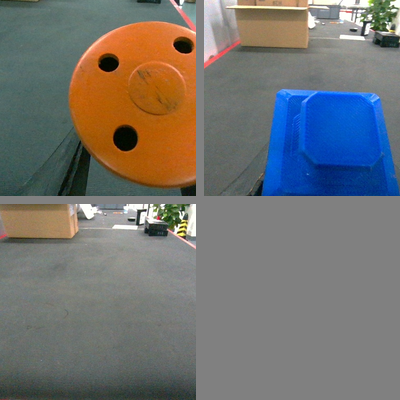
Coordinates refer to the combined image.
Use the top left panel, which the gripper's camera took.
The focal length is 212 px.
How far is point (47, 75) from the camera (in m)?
0.549
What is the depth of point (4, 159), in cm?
34.1
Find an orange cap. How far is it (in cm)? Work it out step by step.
Position in the image: (157, 102)
Opposite edges: (157, 22), (157, 186)
Apparent size = 186 − 22 = 164 px
Physical size ≈ 5.5 cm
Depth = focal length × physical size ÷ apparent size = 212 × 5.5 ÷ 164 = 7.1 cm
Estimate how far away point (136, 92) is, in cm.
7.3
